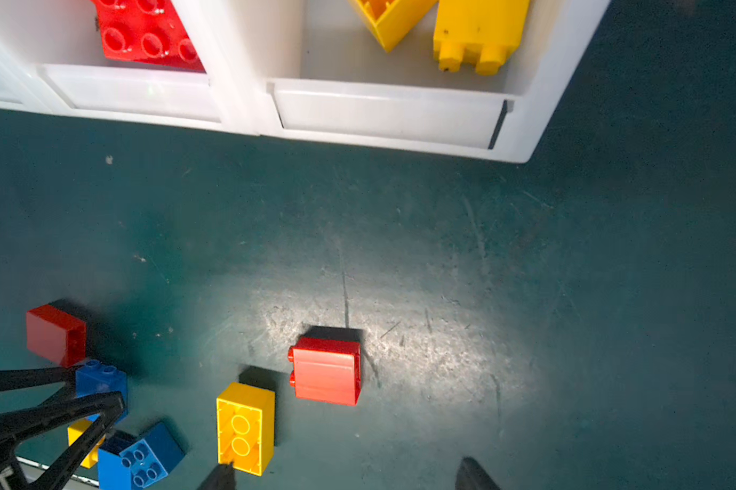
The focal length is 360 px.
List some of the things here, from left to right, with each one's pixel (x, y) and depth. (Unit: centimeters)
1. yellow toy block: [246, 413]; 22.6 cm
2. red toy block: [328, 370]; 21.1 cm

